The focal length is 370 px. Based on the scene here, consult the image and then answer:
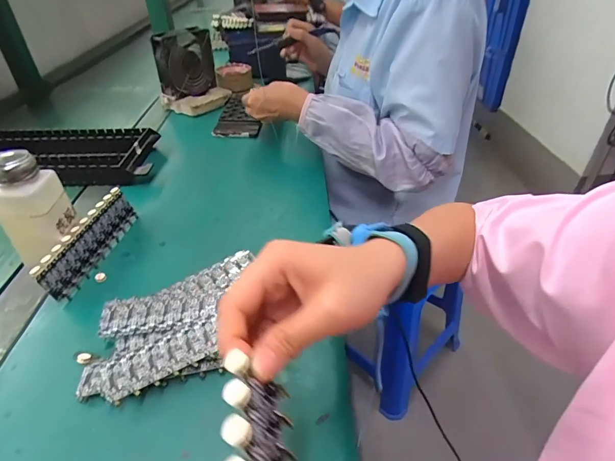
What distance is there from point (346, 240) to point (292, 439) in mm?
154

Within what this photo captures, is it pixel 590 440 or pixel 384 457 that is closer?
pixel 590 440

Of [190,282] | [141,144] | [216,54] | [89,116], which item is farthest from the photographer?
[216,54]

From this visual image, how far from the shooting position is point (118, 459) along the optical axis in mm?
273

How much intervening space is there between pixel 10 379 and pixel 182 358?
0.484 feet

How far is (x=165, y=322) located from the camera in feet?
1.102

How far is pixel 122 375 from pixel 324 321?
8.09 inches

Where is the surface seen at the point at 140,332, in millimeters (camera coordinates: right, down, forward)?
(-149, 91, 329)

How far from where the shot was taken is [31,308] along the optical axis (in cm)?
37.3

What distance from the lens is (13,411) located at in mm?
295

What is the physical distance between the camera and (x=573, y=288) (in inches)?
9.48

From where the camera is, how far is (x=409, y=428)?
3.217 ft

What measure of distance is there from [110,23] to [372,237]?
1615 millimetres

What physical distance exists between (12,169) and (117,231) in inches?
5.10

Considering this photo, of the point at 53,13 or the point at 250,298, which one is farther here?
the point at 53,13

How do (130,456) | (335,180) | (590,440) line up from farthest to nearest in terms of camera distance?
(335,180) → (130,456) → (590,440)

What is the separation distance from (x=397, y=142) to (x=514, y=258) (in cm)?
27.5

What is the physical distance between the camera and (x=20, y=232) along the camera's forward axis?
1.215ft

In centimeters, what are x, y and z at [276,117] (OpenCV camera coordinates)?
(-4.9, -18.0, 58.5)

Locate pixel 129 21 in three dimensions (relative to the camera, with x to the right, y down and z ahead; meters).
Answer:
(-0.664, -0.784, 1.384)

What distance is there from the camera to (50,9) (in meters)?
1.397

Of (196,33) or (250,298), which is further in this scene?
(196,33)

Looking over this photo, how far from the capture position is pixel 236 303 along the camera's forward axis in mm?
190
